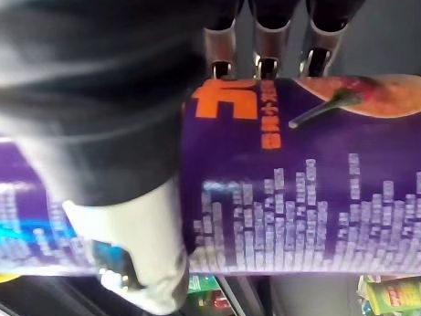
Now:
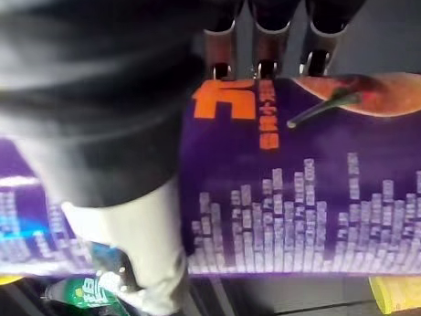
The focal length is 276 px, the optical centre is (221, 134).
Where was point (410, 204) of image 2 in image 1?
moved
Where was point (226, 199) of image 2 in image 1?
moved
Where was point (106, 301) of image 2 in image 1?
hidden
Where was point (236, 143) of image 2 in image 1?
moved
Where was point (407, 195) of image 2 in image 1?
moved
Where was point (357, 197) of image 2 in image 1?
moved
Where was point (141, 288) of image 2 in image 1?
on the gripper
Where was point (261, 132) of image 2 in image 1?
moved
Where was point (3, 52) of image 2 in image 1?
on the gripper
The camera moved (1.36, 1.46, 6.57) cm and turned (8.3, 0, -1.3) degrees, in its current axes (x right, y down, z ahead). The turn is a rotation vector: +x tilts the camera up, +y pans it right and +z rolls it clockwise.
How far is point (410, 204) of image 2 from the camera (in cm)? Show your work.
Same point in image 1: it moved, so can't triangulate
Depth ≈ 8.5 cm
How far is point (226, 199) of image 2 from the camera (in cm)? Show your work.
Same point in image 1: it moved, so can't triangulate
Depth ≈ 8.7 cm
